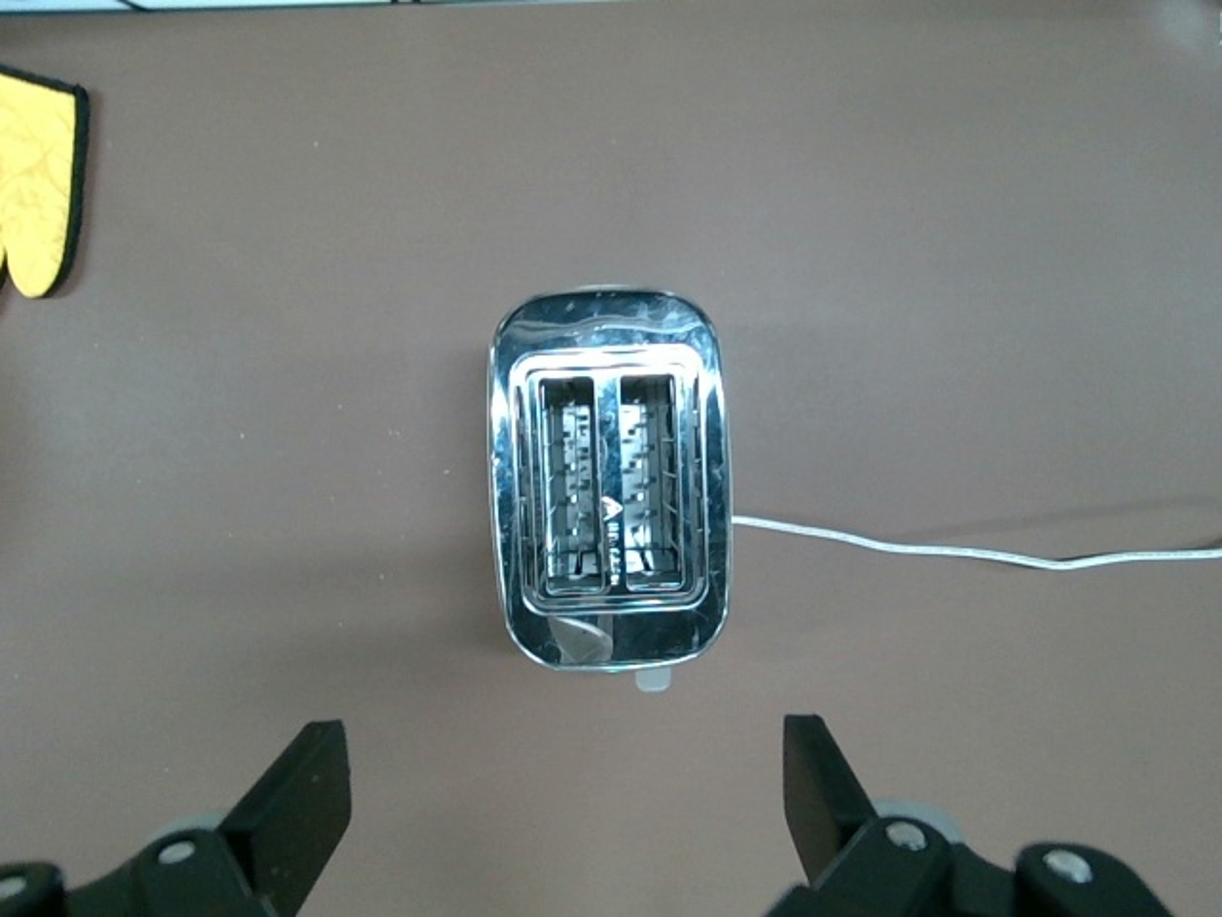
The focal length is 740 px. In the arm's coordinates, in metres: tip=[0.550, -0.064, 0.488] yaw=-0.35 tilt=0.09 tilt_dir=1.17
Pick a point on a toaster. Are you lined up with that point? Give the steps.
Toaster: at (610, 478)
Spot straight below the gripper: (592, 540)
Offset right in the image ≈ 0.011 m
Offset up in the image ≈ 0.041 m
Image right, in the arm's axes = (cos(yaw), sin(yaw)) = (cos(-0.35), sin(-0.35)) = (0.939, -0.343)
Image up, in the arm's axes = (-sin(yaw), cos(yaw)) = (0.343, 0.939)
Move = offset right × image right + offset up × image up = 0.011 × (0.939, -0.343) + 0.041 × (0.343, 0.939) = (0.024, 0.035) m
New position = tip + move = (0.550, -0.064) + (0.024, 0.035) = (0.574, -0.029) m
Length of the move = √(0.024² + 0.035²) = 0.042 m
Lined up (within 0.02 m)? 0.042 ≥ 0.02, so no
